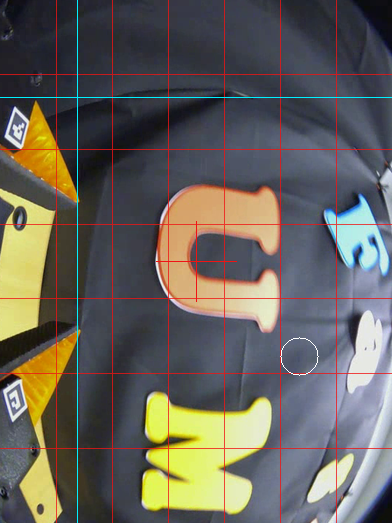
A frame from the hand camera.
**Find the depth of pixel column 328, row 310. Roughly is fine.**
Roughly 50 cm

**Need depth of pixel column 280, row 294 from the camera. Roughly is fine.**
Roughly 49 cm

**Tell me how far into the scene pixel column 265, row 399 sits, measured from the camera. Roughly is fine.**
Roughly 43 cm

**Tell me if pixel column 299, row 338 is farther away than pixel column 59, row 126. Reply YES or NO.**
NO

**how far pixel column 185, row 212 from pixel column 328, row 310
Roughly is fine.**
Roughly 47 cm

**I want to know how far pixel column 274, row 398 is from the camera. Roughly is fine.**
Roughly 44 cm

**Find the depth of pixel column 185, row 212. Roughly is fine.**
Roughly 51 cm

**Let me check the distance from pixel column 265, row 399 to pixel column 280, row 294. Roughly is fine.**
Roughly 24 cm

